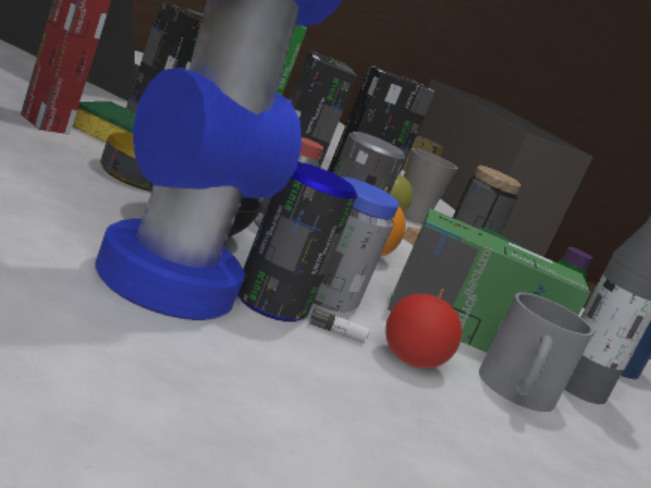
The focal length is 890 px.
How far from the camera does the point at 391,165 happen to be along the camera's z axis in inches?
41.62

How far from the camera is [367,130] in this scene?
4.105 ft

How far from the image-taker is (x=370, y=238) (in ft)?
2.598

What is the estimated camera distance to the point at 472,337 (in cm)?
86.7

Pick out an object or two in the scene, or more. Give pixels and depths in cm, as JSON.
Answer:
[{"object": "can", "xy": [297, 243], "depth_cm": 72.2}, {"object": "jar", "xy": [488, 199], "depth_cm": 122.5}, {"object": "box", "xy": [71, 39], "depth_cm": 96.4}, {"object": "battery", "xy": [338, 325], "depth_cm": 76.1}]

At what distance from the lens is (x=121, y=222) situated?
72.0cm

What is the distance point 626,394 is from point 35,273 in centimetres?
59.8

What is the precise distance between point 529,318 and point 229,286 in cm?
26.1

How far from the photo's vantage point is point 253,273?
0.740 metres

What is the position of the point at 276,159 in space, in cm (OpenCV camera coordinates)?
(-3.7, -6.3, 67.7)

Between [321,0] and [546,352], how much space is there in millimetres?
333

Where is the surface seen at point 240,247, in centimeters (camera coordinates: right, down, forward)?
(-8.3, 0.4, 88.2)

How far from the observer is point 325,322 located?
2.492ft

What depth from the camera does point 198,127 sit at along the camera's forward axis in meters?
0.629
